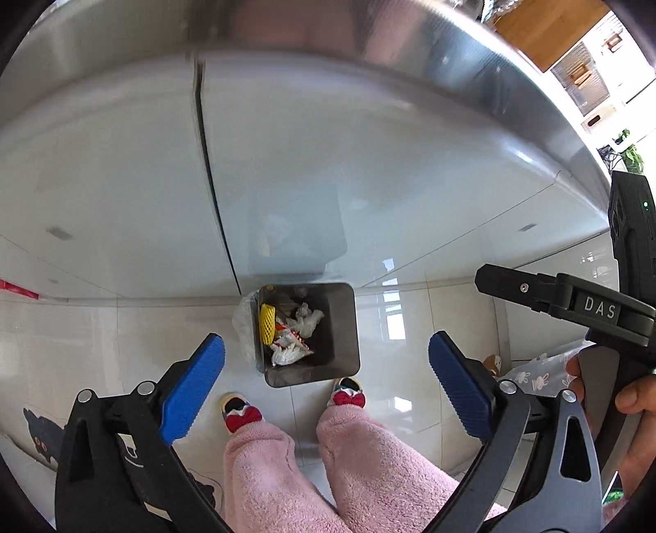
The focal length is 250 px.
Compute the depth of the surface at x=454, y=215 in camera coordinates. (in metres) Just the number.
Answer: 0.281
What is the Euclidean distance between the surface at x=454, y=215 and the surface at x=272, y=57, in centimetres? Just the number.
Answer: 27.3
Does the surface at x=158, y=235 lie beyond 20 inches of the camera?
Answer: No
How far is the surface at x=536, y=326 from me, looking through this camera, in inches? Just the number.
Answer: 33.6
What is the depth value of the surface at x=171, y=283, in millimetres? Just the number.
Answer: 438
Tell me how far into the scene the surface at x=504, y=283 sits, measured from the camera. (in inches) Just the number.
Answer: 4.7
